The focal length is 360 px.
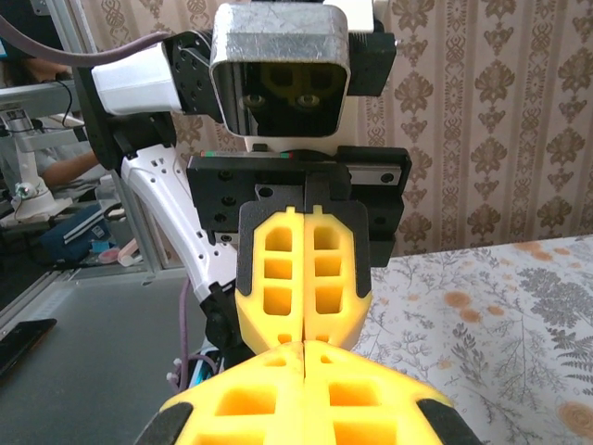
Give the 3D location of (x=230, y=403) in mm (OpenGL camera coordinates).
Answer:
(-13, -35, -70)

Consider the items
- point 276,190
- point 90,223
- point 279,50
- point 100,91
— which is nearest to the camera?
point 279,50

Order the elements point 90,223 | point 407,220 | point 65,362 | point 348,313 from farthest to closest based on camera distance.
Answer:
point 90,223 → point 407,220 → point 65,362 → point 348,313

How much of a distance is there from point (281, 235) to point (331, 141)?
58 millimetres

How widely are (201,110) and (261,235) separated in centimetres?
16.9

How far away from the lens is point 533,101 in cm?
64.6

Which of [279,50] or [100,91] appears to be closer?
[279,50]

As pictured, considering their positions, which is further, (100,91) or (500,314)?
(500,314)

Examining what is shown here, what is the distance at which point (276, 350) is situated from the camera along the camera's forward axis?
8.4 centimetres

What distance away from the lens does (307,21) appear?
0.104m

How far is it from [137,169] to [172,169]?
4.2cm

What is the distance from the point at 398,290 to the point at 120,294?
53.9 centimetres

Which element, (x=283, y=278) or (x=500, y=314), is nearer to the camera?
(x=283, y=278)

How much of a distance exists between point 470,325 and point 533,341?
7.7 centimetres

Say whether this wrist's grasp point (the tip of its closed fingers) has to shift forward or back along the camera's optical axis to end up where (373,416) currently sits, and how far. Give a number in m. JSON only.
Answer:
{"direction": "back", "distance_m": 0.034}

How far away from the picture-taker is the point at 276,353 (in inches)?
3.26

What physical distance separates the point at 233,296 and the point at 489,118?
0.562 metres

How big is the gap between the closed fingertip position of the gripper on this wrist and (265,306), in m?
0.042

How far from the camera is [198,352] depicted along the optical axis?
0.545 meters

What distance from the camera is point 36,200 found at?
1.149 m

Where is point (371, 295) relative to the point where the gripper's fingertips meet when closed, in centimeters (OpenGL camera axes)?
(2.5, 0.9, -3.9)

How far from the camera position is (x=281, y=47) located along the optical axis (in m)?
0.102

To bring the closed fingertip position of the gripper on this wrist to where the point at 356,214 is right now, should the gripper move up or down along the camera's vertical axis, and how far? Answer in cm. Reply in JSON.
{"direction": "up", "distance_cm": 3.9}

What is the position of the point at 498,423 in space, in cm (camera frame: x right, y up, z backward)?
(21.4, -21.5, -38.2)

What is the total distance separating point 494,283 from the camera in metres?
0.591

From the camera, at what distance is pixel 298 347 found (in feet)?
0.282

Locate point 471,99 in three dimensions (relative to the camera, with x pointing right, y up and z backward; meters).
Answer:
(0.310, 0.221, -0.647)
